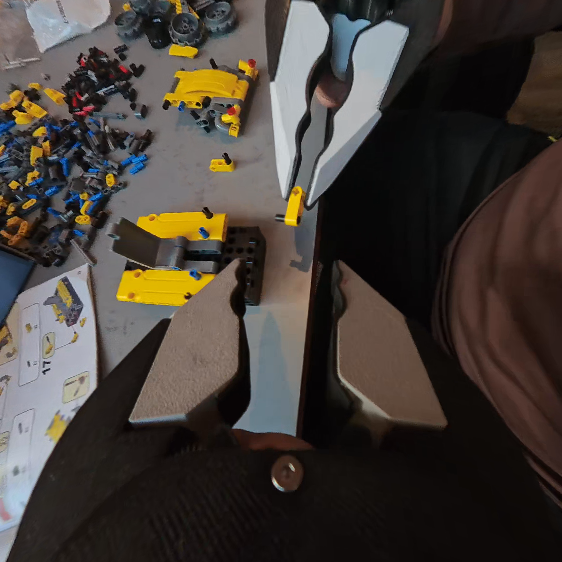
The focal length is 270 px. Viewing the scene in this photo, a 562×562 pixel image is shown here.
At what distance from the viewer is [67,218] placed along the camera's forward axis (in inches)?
10.58

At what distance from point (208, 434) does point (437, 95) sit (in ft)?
2.787

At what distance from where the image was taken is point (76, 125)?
1.046ft

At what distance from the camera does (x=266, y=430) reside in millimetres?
177

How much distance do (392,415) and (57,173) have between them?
15.02 inches

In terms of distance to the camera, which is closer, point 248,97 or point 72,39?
point 248,97

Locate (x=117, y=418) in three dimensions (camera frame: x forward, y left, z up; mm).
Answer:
(63, 38, -33)

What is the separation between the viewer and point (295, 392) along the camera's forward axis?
0.595ft

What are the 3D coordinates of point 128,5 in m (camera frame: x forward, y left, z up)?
(0.372, 0.202, 0.365)

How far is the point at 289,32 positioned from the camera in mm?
150

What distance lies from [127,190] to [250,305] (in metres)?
0.183

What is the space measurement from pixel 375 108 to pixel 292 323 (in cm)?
14.3

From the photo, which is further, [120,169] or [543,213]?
[120,169]

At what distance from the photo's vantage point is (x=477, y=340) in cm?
20.5

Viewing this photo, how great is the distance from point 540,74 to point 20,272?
1616mm

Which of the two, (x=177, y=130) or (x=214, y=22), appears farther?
(x=214, y=22)

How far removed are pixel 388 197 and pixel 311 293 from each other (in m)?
0.192

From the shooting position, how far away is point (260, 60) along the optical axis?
29.8 cm

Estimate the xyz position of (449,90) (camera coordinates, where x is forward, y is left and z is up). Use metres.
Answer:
(0.632, -0.403, 0.453)

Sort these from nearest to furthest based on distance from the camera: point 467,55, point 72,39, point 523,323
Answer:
point 523,323 → point 72,39 → point 467,55

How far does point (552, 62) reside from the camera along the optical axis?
39.10 inches

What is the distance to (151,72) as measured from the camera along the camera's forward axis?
32.9 centimetres

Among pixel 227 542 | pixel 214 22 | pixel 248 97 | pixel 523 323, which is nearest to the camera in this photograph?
pixel 227 542
